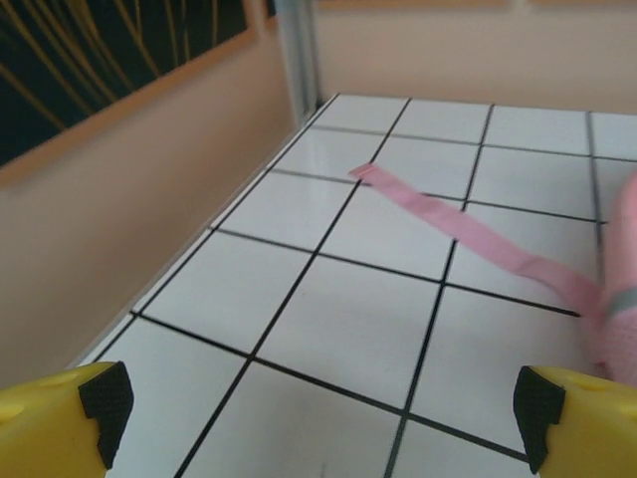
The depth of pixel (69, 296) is 0.286 m.
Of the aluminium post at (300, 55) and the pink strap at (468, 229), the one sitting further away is the aluminium post.
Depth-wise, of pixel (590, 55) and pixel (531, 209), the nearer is pixel (531, 209).
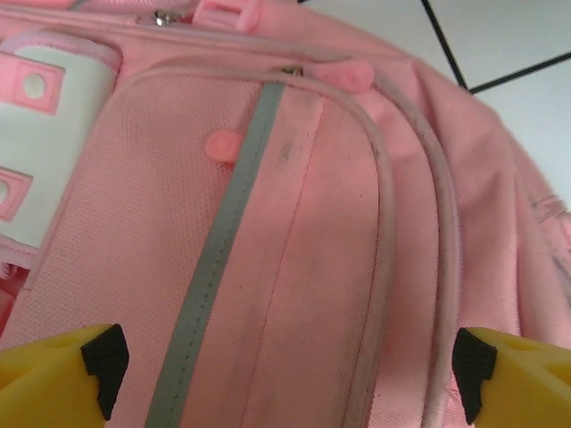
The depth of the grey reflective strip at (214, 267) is 0.135 m.
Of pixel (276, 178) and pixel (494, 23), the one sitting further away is pixel (494, 23).
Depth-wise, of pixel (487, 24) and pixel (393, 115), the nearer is pixel (393, 115).
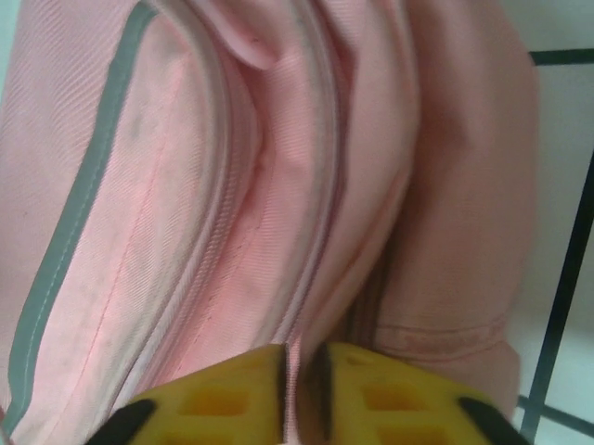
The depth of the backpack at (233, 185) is 0.108 m.
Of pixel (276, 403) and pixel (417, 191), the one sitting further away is pixel (417, 191).
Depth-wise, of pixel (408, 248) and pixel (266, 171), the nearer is pixel (408, 248).
